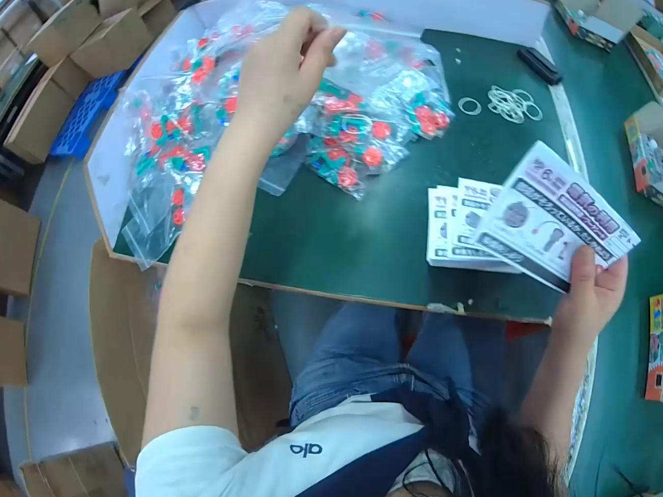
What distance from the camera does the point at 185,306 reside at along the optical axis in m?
0.243

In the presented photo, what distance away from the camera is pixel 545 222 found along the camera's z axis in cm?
19.4

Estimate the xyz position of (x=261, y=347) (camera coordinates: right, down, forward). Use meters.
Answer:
(-0.215, 0.302, 0.915)

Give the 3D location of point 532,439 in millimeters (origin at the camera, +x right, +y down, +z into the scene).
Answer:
(219, 207, 242)

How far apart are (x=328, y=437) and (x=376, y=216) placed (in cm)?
29.1

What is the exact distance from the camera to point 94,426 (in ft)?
3.624

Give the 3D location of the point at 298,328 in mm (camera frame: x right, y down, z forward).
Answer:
(-117, 286, 1095)

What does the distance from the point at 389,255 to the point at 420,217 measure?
68 millimetres

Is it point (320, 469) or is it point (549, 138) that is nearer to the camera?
point (320, 469)

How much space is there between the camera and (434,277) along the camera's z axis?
387 millimetres

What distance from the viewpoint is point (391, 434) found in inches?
9.22

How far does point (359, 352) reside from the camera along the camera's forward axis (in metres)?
0.551

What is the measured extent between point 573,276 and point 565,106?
44.5 centimetres

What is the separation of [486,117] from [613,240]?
1.131 feet

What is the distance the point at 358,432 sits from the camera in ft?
0.780

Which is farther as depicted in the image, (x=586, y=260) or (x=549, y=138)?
(x=549, y=138)

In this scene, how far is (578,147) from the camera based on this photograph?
1.311ft

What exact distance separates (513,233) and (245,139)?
0.219 m

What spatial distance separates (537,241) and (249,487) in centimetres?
27.4

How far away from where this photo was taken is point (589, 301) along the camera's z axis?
19.3cm
